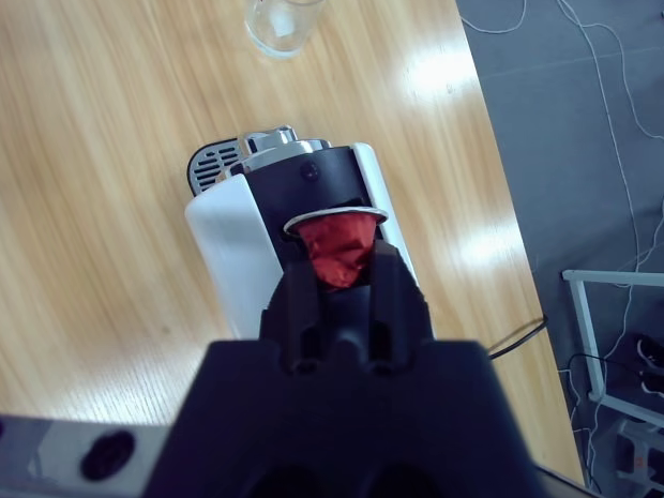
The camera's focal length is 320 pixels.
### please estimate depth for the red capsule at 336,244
11.2 centimetres.

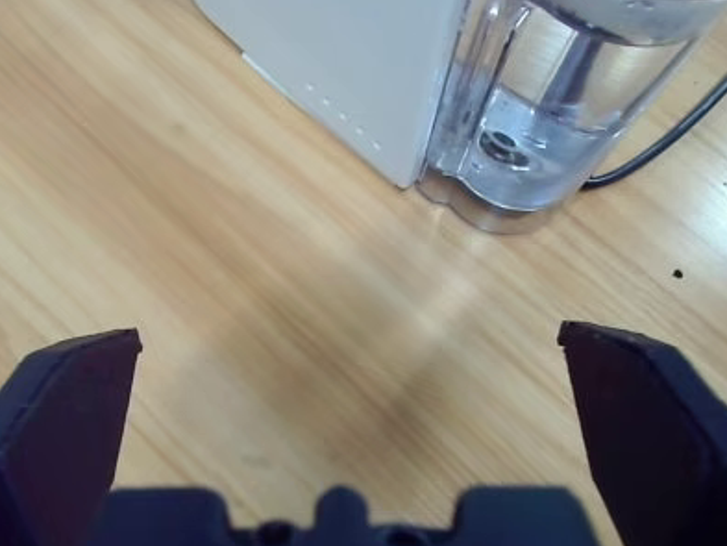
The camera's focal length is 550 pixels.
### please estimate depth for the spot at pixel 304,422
24.9 centimetres.

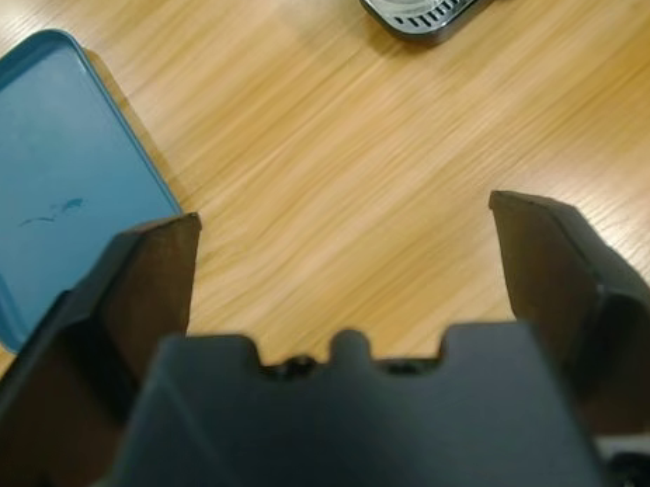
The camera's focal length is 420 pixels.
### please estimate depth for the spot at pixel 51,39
36.4 centimetres.

